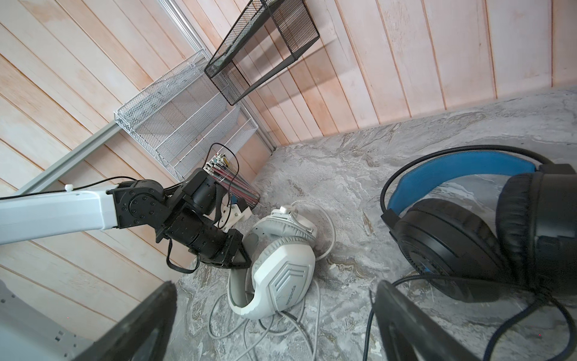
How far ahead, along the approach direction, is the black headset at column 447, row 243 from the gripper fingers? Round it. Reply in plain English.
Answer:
About 0.07 metres, forward only.
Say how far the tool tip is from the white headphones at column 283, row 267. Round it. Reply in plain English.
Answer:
Around 0.22 metres to the white headphones at column 283, row 267.
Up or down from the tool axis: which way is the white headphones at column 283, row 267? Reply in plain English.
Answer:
The gripper should go down.
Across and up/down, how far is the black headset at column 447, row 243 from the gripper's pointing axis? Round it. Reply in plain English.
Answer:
Move the gripper 0.16 metres to the right and 0.05 metres down.
